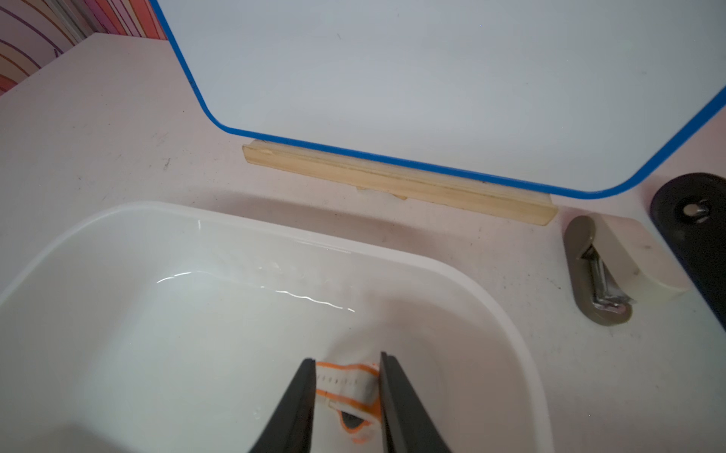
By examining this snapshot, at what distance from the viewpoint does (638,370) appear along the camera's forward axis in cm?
15.2

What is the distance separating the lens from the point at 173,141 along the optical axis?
0.879 feet

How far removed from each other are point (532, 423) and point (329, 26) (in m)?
0.190

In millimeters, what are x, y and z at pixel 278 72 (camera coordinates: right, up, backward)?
(-48, 94, -167)

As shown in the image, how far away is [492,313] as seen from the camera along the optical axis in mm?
109

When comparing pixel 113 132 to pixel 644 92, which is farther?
pixel 113 132

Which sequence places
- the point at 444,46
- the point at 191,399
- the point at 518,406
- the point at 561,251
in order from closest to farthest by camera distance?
the point at 518,406
the point at 444,46
the point at 191,399
the point at 561,251

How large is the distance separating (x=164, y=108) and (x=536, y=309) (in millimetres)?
410

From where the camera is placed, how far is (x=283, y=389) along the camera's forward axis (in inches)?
5.96

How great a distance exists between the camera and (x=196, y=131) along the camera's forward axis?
0.901ft

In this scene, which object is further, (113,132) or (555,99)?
(113,132)

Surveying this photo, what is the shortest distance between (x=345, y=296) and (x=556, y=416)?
0.441ft

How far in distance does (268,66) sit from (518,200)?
0.590 ft

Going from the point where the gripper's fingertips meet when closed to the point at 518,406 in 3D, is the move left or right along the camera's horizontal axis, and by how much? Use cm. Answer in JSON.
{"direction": "right", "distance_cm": 6.4}

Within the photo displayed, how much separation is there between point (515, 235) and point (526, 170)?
0.058 m

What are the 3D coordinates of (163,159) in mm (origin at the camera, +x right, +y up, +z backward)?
(-190, 62, -256)

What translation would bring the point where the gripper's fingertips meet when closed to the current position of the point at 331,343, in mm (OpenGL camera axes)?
(-14, -20, -67)

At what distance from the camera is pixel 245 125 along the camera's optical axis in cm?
20.6

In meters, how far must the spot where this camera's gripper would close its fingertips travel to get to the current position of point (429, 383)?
0.080

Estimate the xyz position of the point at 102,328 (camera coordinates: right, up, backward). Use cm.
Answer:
(-16.7, -6.5, -17.0)

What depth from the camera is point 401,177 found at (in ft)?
0.582

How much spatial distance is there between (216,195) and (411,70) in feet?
0.610

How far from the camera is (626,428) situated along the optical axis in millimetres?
139

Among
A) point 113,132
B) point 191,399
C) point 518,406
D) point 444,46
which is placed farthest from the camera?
point 113,132

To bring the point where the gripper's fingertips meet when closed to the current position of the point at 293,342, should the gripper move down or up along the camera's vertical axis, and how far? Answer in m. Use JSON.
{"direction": "down", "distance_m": 0.019}

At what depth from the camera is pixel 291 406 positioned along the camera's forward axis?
65 millimetres

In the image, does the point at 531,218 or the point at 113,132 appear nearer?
the point at 531,218
